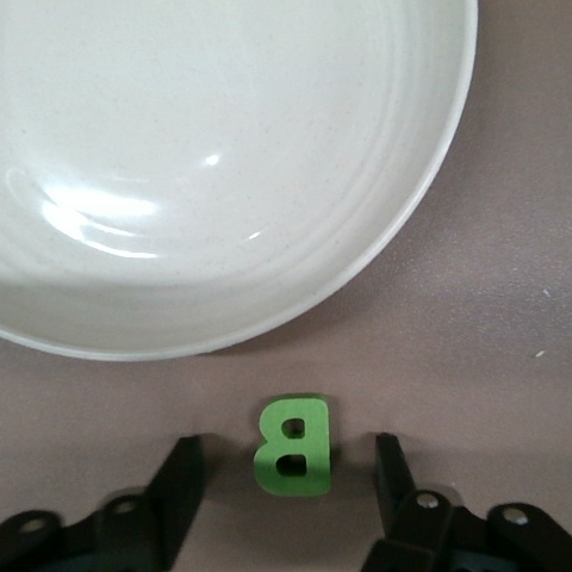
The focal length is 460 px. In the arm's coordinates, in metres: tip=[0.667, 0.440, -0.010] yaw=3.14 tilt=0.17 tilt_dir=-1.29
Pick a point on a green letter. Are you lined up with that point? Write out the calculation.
Green letter: pixel (292, 461)
Where the gripper would land: (287, 455)
Error right in the picture ≈ 0.003 m
Error up in the picture ≈ 0.001 m
Picture right, in the arm's axes = (cos(yaw), sin(yaw)) = (cos(3.14), sin(3.14)) = (-1.000, 0.002)
Picture up, in the arm's axes = (-sin(yaw), cos(yaw)) = (-0.002, -1.000)
Move = error right · picture right + error up · picture up = 0.003 · (-1.000, 0.002) + 0.001 · (-0.002, -1.000) = (-0.003, -0.001) m
New position = tip + move = (0.667, 0.440) + (-0.003, -0.001) = (0.664, 0.439) m
Length of the move = √((-0.003)² + (-0.001)²) = 0.003 m
Lined up (within 0.02 m)? 0.003 < 0.02, so yes
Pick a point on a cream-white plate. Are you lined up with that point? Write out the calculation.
Cream-white plate: pixel (167, 173)
Where the gripper would land: (287, 455)
Error right in the picture ≈ -0.038 m
Error up in the picture ≈ 0.099 m
Picture right, in the arm's axes = (cos(yaw), sin(yaw)) = (cos(3.14), sin(3.14)) = (-1.000, 0.002)
Picture up, in the arm's axes = (-sin(yaw), cos(yaw)) = (-0.002, -1.000)
Move = error right · picture right + error up · picture up = -0.038 · (-1.000, 0.002) + 0.099 · (-0.002, -1.000) = (0.038, -0.099) m
New position = tip + move = (0.667, 0.440) + (0.038, -0.099) = (0.705, 0.341) m
Length of the move = √(0.038² + (-0.099)²) = 0.106 m
Lined up (within 0.02 m)? 0.106 ≥ 0.02, so no
